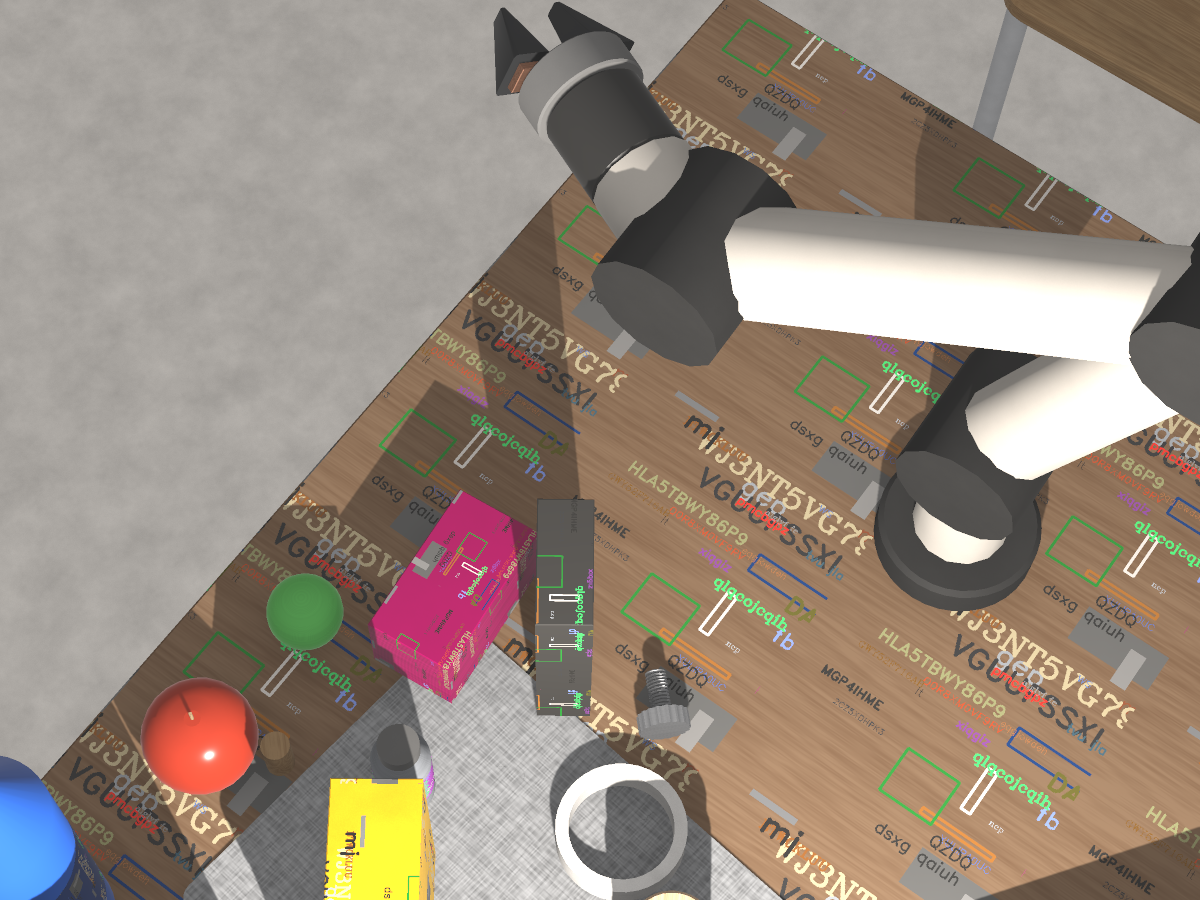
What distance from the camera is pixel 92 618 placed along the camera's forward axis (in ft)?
9.019

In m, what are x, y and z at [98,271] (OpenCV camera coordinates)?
(-0.634, -0.226, 2.951)

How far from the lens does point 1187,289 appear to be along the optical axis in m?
1.313

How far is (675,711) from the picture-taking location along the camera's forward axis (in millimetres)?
1692

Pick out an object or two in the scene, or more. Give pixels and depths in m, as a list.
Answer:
- box [564, 606]: 1.564 m
- bottle [403, 757]: 1.609 m

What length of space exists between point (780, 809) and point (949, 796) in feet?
0.408

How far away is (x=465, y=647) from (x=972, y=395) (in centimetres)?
40.2

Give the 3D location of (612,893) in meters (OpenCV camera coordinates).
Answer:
(0.009, 0.313, 1.648)

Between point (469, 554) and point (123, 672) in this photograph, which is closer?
point (469, 554)

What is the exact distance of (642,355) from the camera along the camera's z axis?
1.859 metres

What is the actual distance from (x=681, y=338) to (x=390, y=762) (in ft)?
1.233

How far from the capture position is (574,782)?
1677 millimetres

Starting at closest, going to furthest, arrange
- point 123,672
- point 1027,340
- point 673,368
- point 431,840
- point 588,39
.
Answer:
1. point 1027,340
2. point 588,39
3. point 431,840
4. point 673,368
5. point 123,672

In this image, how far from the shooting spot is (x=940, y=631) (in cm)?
176.1

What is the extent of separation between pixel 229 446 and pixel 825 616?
1257 millimetres

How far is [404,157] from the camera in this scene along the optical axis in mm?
3032

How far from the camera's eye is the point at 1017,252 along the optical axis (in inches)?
53.80

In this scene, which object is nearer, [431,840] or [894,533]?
[431,840]
